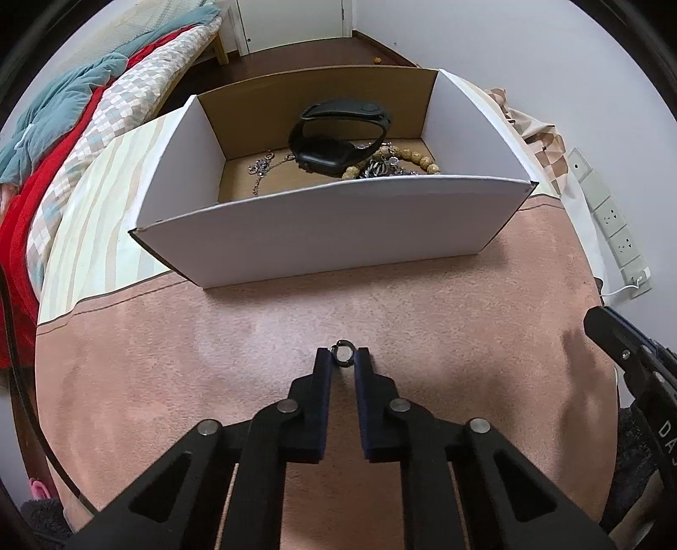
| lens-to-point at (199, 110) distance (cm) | 13 |
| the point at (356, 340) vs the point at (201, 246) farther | point at (356, 340) |
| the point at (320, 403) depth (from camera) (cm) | 8 |
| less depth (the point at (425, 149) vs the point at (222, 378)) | point at (222, 378) |
